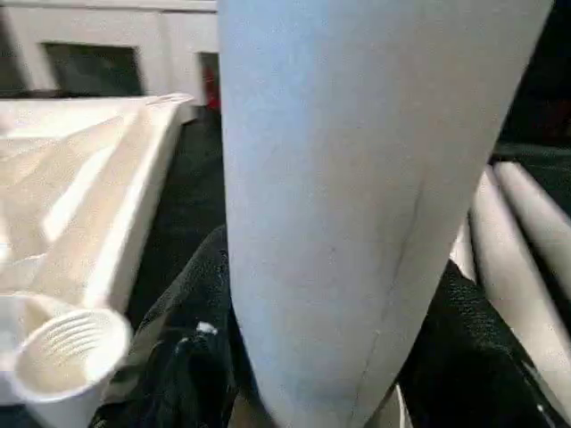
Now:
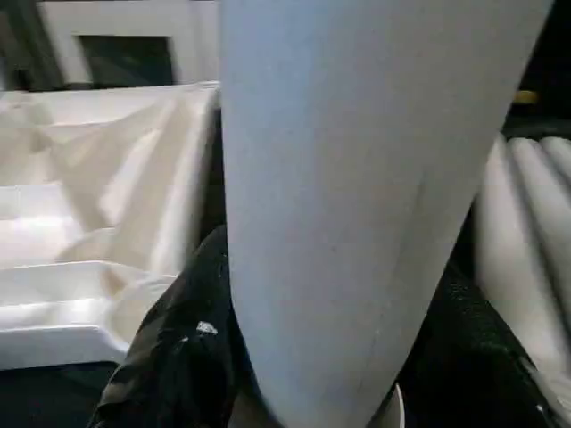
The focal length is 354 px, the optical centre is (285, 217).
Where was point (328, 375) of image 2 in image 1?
moved
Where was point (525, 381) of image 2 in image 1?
on the gripper
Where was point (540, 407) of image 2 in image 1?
on the gripper
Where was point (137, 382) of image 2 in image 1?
on the gripper
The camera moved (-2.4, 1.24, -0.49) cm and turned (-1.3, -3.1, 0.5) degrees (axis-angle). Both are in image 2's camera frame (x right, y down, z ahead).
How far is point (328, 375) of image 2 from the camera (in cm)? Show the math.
In image 1: it moved, so can't triangulate
Estimated depth ≈ 7.0 cm
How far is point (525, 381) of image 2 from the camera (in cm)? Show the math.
In image 1: it moves with the camera, so can't triangulate
Estimated depth ≈ 5.5 cm
